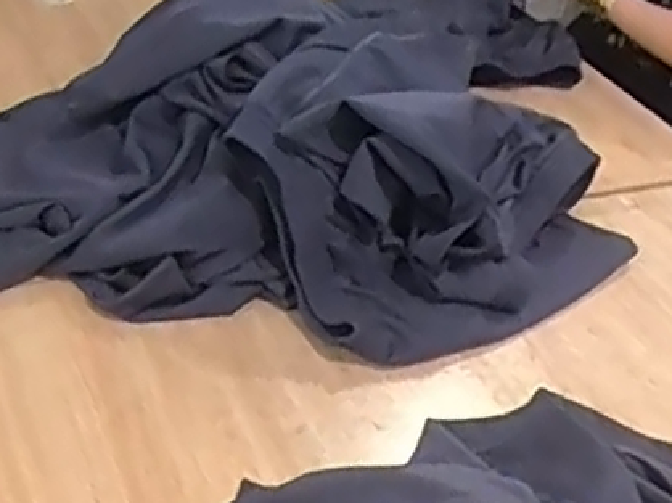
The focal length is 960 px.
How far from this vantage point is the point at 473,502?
0.511m

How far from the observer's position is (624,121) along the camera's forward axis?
1.242 m

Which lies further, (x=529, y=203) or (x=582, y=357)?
(x=529, y=203)

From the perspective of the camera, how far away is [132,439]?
0.712m

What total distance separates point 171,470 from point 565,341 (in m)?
0.392

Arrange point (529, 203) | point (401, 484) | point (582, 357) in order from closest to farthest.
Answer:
point (401, 484) < point (582, 357) < point (529, 203)

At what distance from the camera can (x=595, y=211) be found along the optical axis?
1063 millimetres

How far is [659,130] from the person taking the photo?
122.3 cm

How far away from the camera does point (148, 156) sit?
865mm

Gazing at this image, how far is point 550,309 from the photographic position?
92.8 cm

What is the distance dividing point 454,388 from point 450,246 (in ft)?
0.408

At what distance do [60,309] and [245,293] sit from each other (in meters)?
0.161

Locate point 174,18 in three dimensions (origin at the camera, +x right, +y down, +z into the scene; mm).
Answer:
(-161, -233, 939)

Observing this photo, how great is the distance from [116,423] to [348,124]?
312mm

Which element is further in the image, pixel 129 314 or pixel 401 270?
pixel 401 270

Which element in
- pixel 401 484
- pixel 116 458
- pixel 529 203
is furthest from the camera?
pixel 529 203

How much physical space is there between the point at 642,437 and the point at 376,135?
326mm

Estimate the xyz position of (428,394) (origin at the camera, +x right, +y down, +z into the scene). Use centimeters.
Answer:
(7.7, 11.9, 82.7)

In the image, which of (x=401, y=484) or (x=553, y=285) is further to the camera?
(x=553, y=285)

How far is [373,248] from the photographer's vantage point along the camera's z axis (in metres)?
0.884

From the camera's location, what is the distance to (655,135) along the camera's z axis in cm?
121.9

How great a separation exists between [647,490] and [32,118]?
65.2cm

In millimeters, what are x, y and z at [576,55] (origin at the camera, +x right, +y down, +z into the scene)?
(317, -260, 1286)
